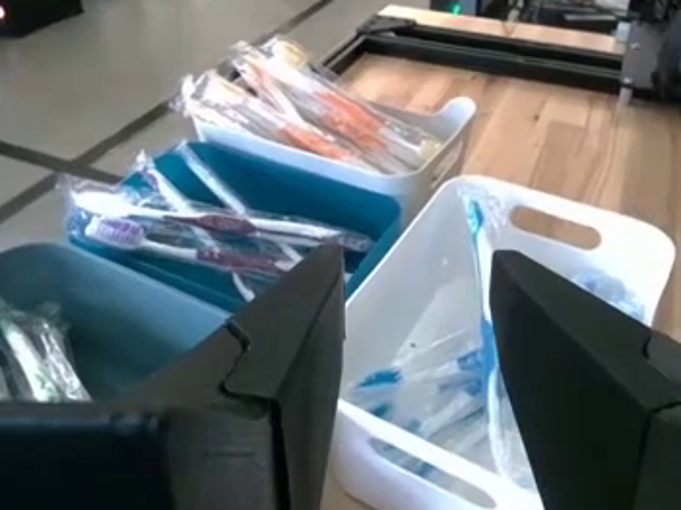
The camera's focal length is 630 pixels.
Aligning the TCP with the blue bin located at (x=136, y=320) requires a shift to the left.
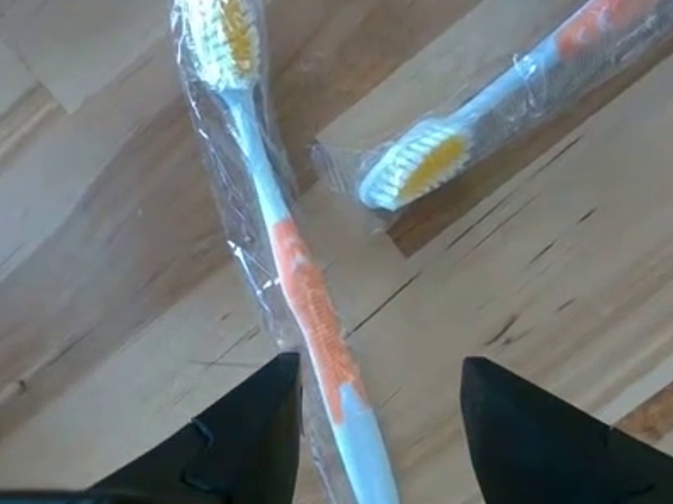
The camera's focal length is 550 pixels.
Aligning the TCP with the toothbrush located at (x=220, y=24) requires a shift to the left.
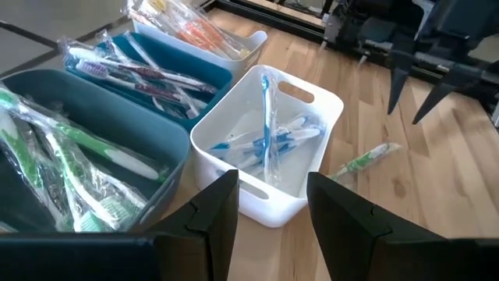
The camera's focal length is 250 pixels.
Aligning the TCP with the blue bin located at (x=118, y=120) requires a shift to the left.
